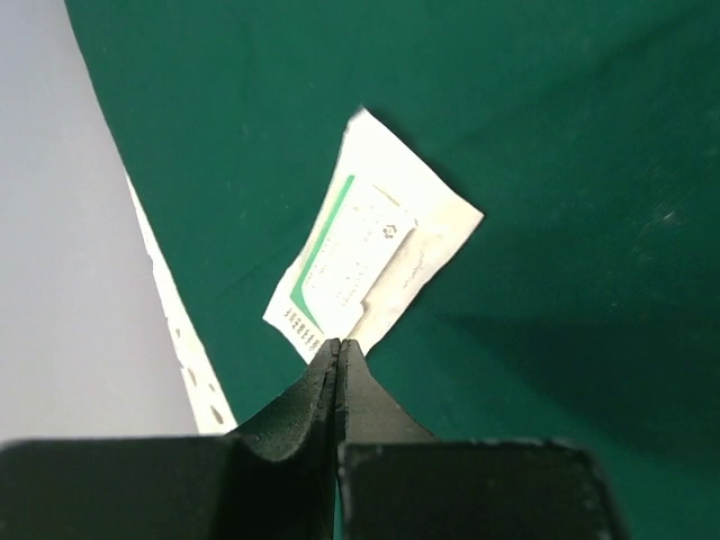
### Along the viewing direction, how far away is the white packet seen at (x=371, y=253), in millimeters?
172 millimeters

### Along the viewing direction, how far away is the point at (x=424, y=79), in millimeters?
134 millimeters

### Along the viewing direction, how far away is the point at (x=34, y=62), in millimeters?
326 millimeters

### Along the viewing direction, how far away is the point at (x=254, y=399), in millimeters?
293 millimeters

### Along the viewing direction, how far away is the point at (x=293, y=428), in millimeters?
78 millimeters

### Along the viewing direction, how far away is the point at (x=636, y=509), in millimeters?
127 millimeters

